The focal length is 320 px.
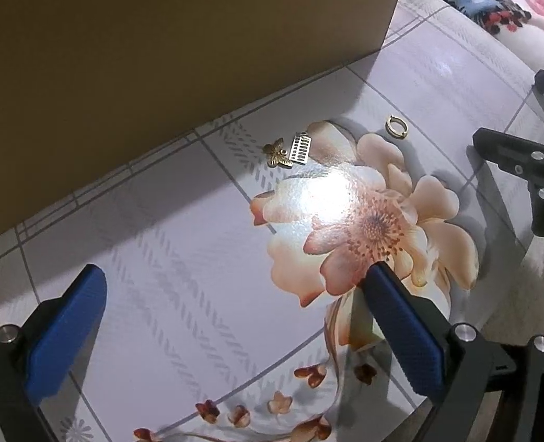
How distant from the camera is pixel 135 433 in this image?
0.297 ft

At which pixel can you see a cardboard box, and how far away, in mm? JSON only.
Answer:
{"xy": [108, 45], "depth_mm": 77}

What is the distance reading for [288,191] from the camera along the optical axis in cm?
13.5

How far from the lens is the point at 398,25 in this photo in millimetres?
189

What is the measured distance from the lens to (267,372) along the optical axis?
10.6 cm

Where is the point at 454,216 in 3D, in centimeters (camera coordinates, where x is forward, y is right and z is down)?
(13.7, 8.9, 0.0)

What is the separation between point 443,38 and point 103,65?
0.23 meters

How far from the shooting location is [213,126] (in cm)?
14.5

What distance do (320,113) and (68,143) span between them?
11.8cm

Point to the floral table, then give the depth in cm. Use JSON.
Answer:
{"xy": [180, 264], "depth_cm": 11.9}

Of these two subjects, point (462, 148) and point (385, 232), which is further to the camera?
point (462, 148)

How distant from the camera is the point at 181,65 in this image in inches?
4.07

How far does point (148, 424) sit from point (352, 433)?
0.07 meters

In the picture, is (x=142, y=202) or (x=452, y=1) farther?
(x=452, y=1)

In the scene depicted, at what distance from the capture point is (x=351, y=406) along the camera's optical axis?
10.2cm

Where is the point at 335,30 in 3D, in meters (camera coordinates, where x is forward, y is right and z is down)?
(0.139, 0.034, -0.094)

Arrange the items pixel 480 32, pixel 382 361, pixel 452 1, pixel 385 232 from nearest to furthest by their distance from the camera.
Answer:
1. pixel 382 361
2. pixel 385 232
3. pixel 480 32
4. pixel 452 1

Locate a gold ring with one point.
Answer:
(397, 127)

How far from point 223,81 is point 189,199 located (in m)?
0.05

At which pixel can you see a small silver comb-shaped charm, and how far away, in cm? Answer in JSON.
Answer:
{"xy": [299, 148], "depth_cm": 14.4}

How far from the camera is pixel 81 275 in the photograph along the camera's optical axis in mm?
95
